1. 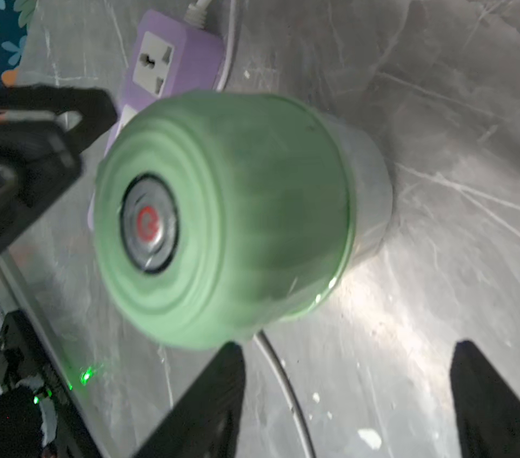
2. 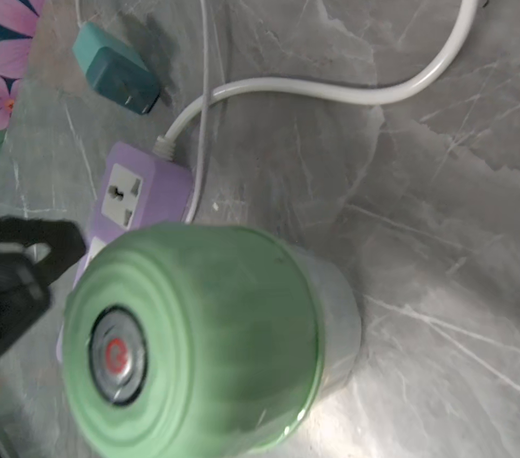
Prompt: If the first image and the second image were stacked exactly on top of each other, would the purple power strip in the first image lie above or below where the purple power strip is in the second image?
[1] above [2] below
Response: [1]

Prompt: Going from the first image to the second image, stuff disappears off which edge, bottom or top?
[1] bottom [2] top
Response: [1]

